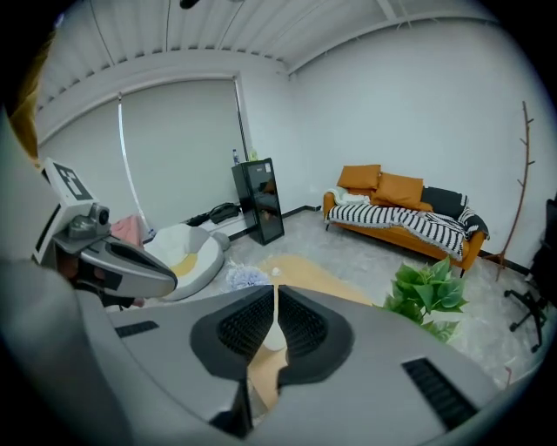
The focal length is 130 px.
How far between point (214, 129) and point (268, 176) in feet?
3.922

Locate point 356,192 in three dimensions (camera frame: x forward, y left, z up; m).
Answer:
(1.568, -1.060, 0.392)

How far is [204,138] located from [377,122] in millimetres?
2366

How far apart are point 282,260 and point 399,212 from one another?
1.342 m

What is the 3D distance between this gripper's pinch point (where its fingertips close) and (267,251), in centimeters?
159.6

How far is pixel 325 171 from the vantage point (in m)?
2.135

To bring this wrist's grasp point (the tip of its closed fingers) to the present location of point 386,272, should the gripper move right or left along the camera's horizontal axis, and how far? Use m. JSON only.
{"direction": "right", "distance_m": 1.019}

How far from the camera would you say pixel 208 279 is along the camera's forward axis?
49.90 inches

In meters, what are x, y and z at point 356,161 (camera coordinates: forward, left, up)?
(1.642, -1.159, 0.871)

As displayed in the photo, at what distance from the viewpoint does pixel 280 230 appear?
1.886m

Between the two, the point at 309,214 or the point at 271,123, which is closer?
the point at 271,123

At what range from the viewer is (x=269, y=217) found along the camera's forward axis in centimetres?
172.4

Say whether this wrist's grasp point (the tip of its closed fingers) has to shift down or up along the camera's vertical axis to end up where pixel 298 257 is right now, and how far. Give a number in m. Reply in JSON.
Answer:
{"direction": "down", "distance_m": 0.158}

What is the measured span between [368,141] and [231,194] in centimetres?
218.2

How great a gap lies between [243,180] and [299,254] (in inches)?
42.69

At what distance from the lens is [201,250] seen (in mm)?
1475

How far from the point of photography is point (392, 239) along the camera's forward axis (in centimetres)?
104.8

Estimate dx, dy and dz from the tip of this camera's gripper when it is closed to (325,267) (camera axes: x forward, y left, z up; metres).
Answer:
(1.105, -0.494, -0.402)

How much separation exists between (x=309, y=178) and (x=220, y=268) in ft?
7.166

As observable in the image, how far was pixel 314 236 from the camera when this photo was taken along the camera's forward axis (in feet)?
5.777

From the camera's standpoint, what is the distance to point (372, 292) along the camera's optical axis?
0.843 metres

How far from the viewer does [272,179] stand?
63.35 inches

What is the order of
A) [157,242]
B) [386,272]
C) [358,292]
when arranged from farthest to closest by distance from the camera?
[157,242]
[386,272]
[358,292]

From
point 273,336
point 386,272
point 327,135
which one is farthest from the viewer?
point 327,135

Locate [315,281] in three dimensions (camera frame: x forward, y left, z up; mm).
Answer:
(570, -182, -281)

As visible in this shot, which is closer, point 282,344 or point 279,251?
point 282,344
